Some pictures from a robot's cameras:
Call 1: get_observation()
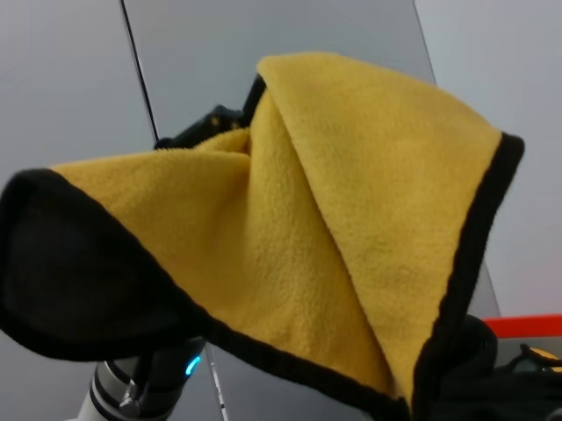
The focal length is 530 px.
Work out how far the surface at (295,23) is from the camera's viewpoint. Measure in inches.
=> 29.4 inches
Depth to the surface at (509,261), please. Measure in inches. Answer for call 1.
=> 28.2 inches
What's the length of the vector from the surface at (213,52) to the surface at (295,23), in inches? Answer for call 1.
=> 4.9 inches
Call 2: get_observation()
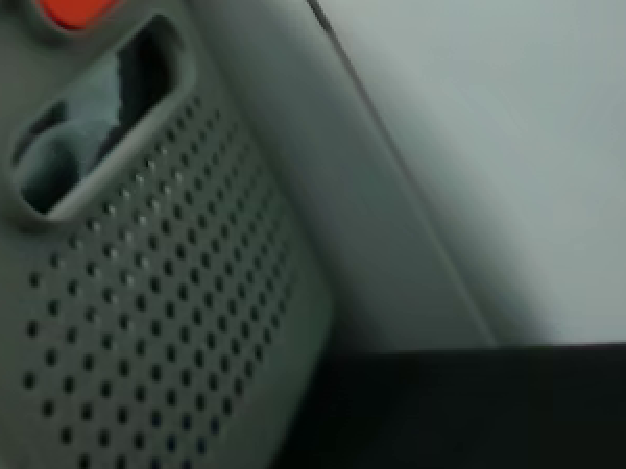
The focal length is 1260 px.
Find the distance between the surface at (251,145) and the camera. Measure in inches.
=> 20.1 inches
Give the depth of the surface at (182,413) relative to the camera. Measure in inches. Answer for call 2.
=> 16.6 inches
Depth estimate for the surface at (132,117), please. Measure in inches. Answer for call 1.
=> 27.0 inches
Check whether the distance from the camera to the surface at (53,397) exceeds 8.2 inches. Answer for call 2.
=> Yep
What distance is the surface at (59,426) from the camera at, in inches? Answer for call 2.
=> 14.7 inches
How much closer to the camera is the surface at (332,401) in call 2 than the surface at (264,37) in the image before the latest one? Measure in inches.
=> 9.4 inches
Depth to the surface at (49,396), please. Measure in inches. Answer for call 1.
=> 24.8 inches
